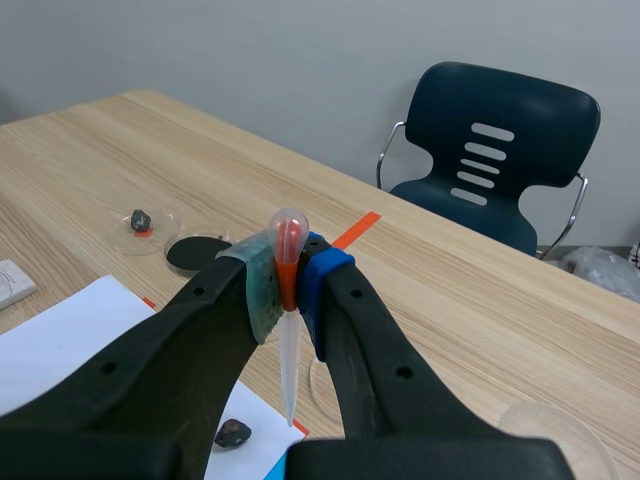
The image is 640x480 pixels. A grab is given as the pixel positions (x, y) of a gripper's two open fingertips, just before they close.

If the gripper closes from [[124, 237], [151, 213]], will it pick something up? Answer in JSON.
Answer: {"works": true}

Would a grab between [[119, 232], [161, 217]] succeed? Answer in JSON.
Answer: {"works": true}

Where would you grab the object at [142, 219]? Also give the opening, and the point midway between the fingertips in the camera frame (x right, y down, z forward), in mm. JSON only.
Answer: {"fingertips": [[124, 229], [158, 221]], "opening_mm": 44, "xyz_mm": [-246, -16, 521]}

